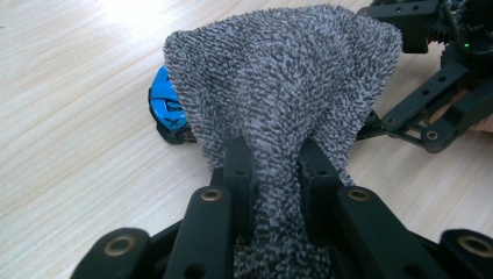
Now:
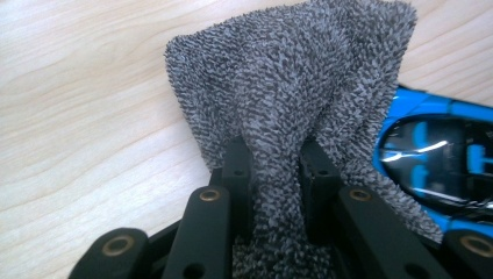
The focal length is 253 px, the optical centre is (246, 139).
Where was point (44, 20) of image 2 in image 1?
out of view
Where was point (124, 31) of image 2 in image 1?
[13, 57]
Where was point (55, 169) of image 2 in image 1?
out of view
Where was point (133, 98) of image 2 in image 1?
[26, 99]
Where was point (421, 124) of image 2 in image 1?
hidden
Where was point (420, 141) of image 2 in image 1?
hidden
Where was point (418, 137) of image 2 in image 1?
hidden
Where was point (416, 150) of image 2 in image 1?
hidden
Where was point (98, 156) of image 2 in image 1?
[2, 144]
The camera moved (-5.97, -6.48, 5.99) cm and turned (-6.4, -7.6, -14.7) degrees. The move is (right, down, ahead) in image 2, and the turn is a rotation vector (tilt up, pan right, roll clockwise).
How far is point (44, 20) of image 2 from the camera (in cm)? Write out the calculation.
In image 1: out of view, so can't triangulate
Depth by eye ≈ 14.7 cm
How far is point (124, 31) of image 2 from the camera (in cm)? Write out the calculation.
In image 1: (13, 57)
Lens distortion: small
With the camera's turn undone = (13, 57) rotated by (6.4, 7.6, 14.7) degrees = (87, -16)
Shift in y = -16 - 31 = -47 px
Pixels from centre = -16 - 139 = -155 px
Depth = (focal length × move down - pixels from centre × move ahead) / shift = (253 × (-6.48) - (-155) × 5.99) / (-47) = (-1639.44 - (-928.45)) / (-47) = -710.99 / (-47) = 15.1 cm
